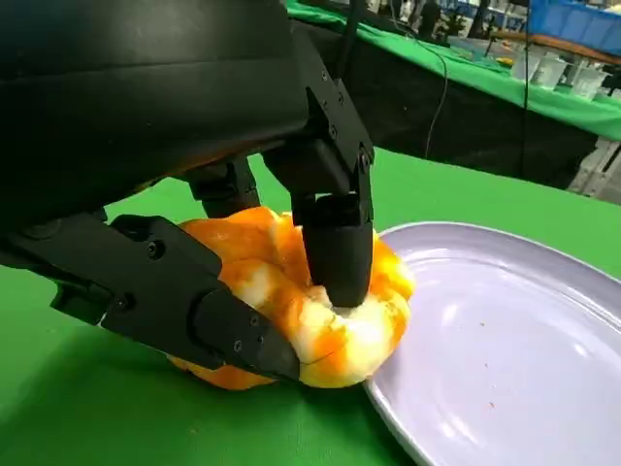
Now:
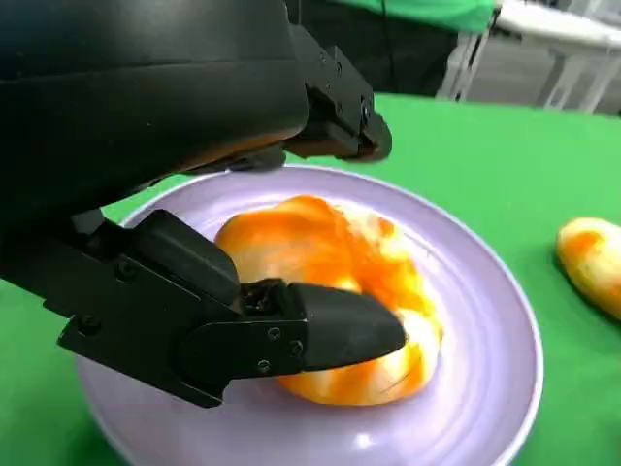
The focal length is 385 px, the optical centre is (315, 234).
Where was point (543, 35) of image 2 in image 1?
out of view
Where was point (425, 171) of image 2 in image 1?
[597, 265]
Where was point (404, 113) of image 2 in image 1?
[560, 204]
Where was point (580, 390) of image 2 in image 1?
out of view
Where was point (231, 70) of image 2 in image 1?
on the gripper
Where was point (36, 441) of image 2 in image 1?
[304, 416]
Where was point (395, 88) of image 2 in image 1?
[519, 180]
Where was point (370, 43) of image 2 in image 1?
[504, 134]
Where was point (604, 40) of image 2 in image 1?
out of view
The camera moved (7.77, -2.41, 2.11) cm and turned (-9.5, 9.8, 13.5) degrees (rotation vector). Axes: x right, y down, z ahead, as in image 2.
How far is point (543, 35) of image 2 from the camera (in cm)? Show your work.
Match in image 1: out of view, so can't triangulate
Estimated depth ≈ 92.4 cm
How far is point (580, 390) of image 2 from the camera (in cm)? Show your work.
Match in image 1: out of view, so can't triangulate
Estimated depth ≈ 16.9 cm
